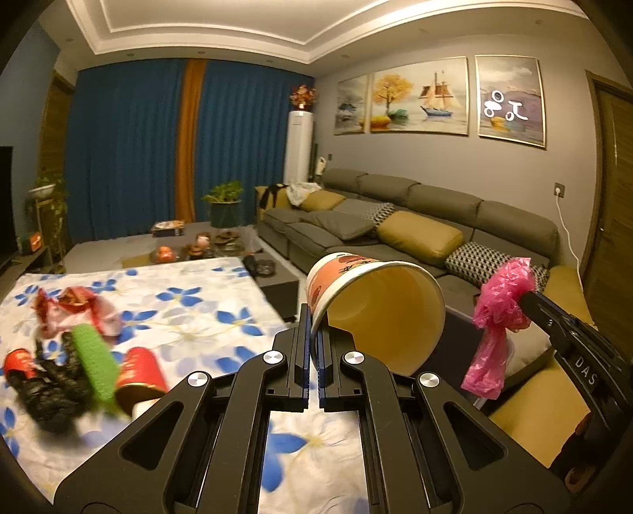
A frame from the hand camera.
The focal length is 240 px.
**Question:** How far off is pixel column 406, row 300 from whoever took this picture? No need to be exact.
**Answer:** Approx. 14 centimetres

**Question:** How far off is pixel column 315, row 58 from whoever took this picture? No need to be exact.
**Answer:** Approx. 244 centimetres

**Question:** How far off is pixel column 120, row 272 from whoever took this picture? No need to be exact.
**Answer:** Approx. 49 centimetres

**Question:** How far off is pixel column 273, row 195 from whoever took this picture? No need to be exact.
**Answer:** Approx. 274 centimetres

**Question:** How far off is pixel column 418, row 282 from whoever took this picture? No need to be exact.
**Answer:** Approx. 12 centimetres

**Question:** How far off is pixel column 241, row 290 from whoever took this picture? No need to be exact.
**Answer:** Approx. 50 centimetres

